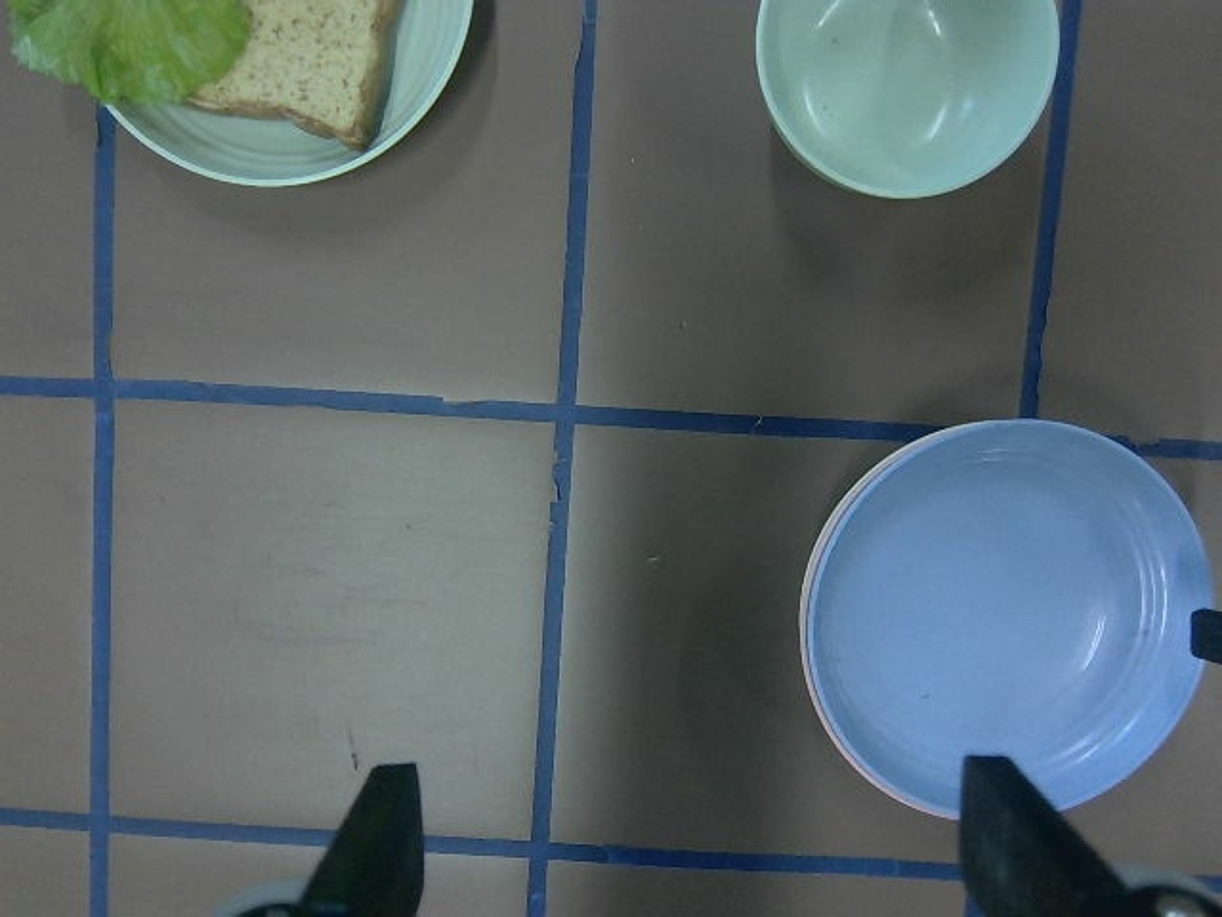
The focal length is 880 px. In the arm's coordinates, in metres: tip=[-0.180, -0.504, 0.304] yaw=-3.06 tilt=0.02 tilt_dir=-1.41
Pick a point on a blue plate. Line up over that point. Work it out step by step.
Blue plate: at (1007, 581)
Spot straight below the gripper: (641, 519)
Gap right in the picture: about 0.193 m
Gap up in the picture: about -0.035 m
Picture right, in the arm's axes = (cos(yaw), sin(yaw)) = (cos(-3.06), sin(-3.06)) = (-0.997, -0.082)
Picture up, in the arm's axes = (-sin(yaw), cos(yaw)) = (0.082, -0.997)
Move = gap right * picture right + gap up * picture up = 0.193 * (-0.997, -0.082) + (-0.035) * (0.082, -0.997) = (-0.195, 0.019) m
Goal = tip + move = (-0.180, -0.504) + (-0.195, 0.019) = (-0.375, -0.485) m
Length of the move = sqrt((-0.195)^2 + 0.019^2) = 0.196 m
Lined up to begin with (within 0.02 m)? 0.196 >= 0.02, so no
